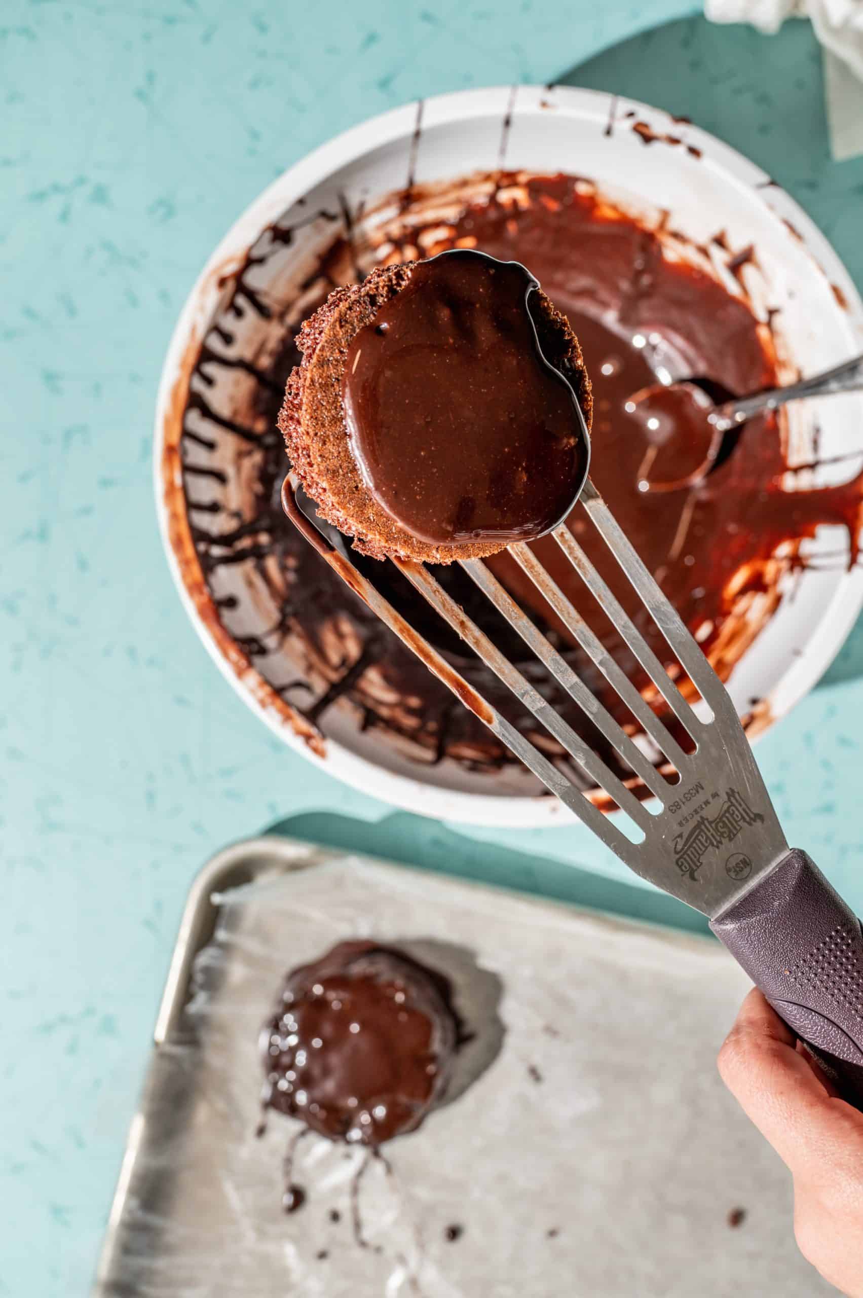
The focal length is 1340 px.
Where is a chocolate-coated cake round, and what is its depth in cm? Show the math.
Location: (440, 410)
Endpoints: (352, 535), (531, 276)
Apparent size = √((531 − 352)² + (535 − 276)²) = 315 px
Physical size ≈ 6.8 cm
Distance = focal length × physical size ÷ apparent size = 1340 × 6.8 ÷ 315 = 28.9 cm
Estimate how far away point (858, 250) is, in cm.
41.3
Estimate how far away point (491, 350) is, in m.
0.286
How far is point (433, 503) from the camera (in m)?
0.290
